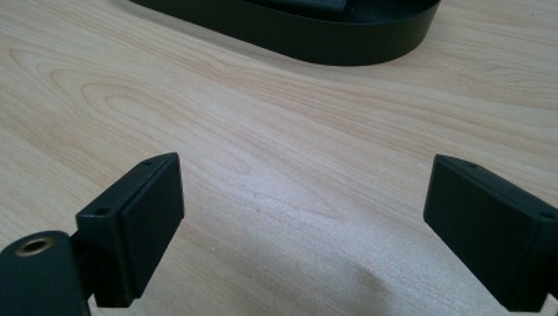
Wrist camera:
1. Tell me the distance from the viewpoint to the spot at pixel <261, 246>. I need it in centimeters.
Around 12.4 cm
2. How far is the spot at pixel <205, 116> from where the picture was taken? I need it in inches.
Around 6.7 in
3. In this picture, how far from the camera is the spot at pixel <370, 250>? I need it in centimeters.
Around 12.4 cm
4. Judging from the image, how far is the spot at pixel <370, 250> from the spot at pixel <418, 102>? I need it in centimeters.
Around 10.3 cm
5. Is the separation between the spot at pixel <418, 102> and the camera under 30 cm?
Yes
